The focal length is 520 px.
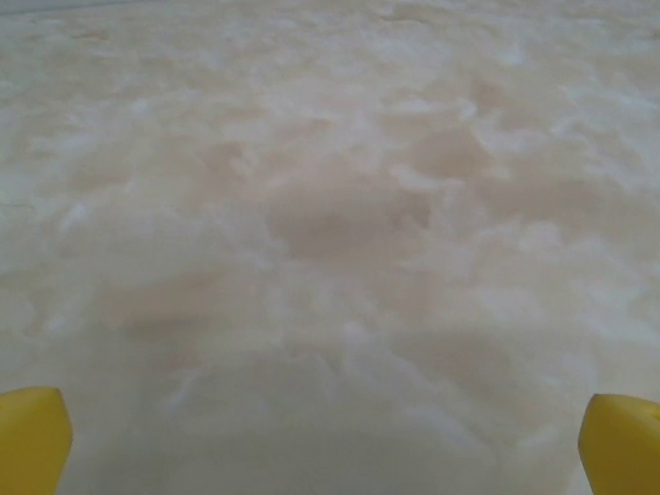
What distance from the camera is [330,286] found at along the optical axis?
8.01 inches

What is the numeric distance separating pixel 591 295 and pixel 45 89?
1.018 feet

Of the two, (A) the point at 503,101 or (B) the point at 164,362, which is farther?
(A) the point at 503,101

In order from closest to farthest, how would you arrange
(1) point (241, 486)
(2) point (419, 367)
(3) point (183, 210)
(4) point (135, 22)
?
(1) point (241, 486), (2) point (419, 367), (3) point (183, 210), (4) point (135, 22)

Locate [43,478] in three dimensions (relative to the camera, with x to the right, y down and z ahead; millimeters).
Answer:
(-49, 40, 89)

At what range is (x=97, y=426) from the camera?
17.1 cm

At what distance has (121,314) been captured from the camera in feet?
0.650

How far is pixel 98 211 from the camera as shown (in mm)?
234

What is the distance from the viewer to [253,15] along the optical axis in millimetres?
348

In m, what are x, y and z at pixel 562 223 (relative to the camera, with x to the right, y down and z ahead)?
(0.099, -0.010, 0.220)

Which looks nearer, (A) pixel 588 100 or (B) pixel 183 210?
(B) pixel 183 210

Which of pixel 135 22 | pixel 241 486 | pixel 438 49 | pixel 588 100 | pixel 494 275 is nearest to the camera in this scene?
pixel 241 486

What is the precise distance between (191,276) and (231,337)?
3.4 centimetres

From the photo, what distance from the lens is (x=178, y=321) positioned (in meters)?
0.196

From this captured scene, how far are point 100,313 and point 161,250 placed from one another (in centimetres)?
3.6

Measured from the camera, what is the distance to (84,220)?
230 mm

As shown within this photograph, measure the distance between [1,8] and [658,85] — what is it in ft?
1.539

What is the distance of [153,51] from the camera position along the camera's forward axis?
0.322 meters

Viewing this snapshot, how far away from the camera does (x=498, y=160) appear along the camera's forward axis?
0.245 metres

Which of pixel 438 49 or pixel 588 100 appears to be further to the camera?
pixel 438 49

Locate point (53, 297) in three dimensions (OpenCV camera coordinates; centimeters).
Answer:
(-11.1, 2.0, 20.4)

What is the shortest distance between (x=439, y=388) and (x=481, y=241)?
0.069 m

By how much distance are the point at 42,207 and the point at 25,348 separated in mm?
77
